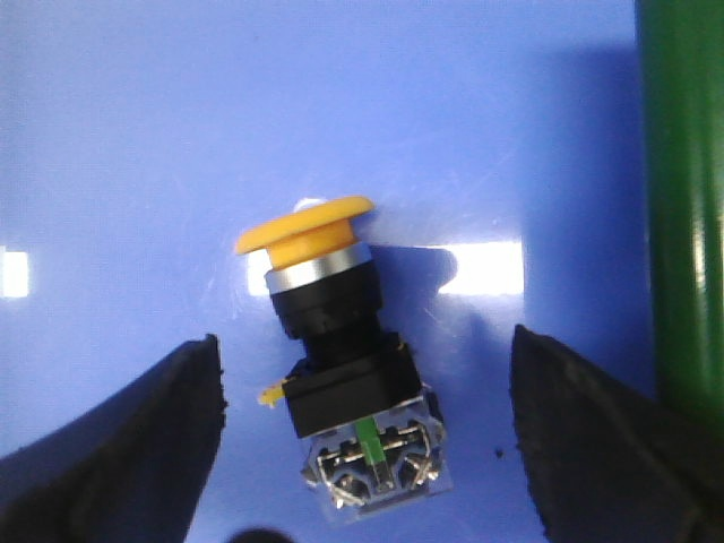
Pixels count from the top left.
### Does pixel x=553, y=465 fall at a range of less than 20 centimetres from the camera?
Yes

### How far back from the lens is pixel x=351, y=437 in centimetres?
About 13.8 centimetres

### Tell me how far it is between pixel x=100, y=187 and pixel x=332, y=46. I need it in centimetres.
About 8.6 centimetres

